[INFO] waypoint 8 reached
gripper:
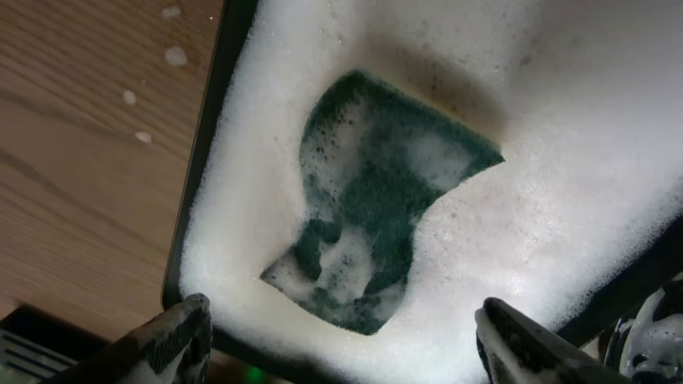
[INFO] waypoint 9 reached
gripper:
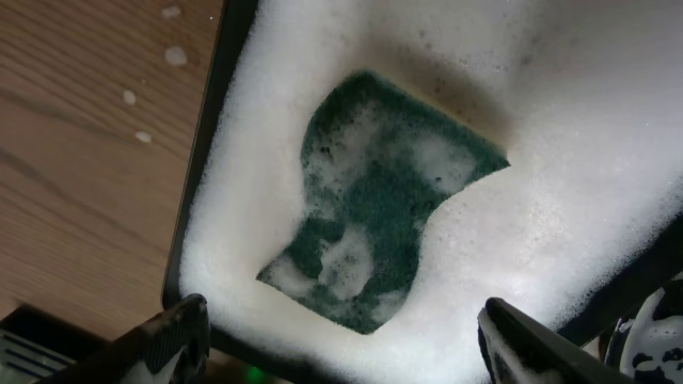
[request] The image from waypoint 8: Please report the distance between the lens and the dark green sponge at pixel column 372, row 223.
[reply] Estimated at 14.9 cm.
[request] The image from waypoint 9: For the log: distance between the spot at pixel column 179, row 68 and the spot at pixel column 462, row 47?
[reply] I'd say 13.1 cm.
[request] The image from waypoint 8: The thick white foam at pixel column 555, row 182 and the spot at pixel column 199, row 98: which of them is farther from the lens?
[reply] It's the spot at pixel column 199, row 98.
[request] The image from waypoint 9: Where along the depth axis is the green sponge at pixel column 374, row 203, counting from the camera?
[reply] Depth: 14.5 cm.
